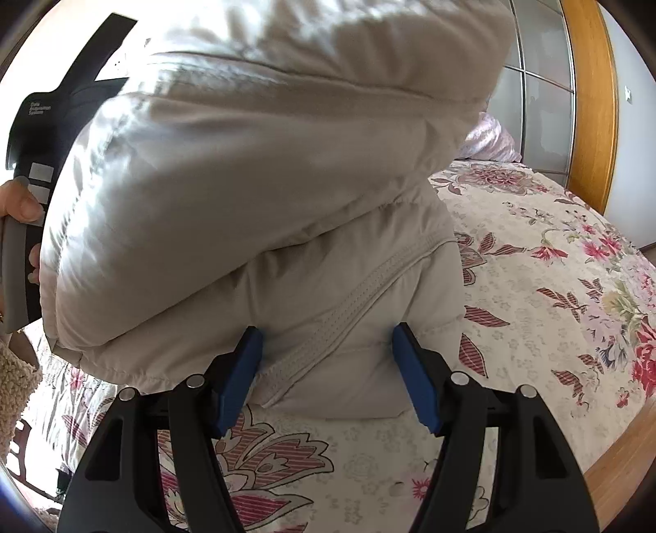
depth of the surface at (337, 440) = 0.102 m
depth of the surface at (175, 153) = 0.064 m
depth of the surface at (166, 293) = 0.093 m
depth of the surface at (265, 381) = 0.106 m
